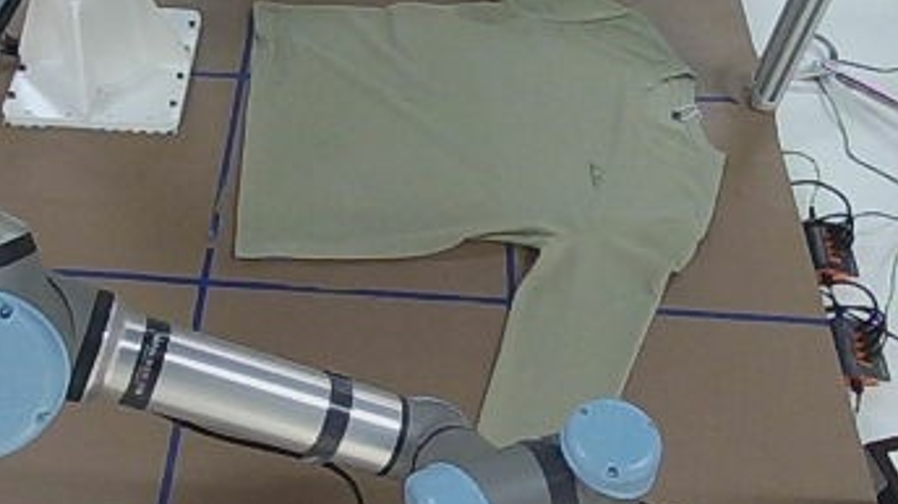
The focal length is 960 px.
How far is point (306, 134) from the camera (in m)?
1.412
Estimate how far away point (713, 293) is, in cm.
125.1
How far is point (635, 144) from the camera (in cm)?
139.6
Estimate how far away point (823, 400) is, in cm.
115.4
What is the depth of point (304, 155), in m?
1.385
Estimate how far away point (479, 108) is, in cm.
144.3
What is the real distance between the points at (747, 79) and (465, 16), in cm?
44.1
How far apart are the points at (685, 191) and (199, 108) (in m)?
0.714
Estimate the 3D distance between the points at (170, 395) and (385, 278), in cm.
53.1
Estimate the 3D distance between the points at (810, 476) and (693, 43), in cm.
75.4
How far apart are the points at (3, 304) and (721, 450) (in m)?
0.855
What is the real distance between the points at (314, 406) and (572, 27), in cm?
99.6
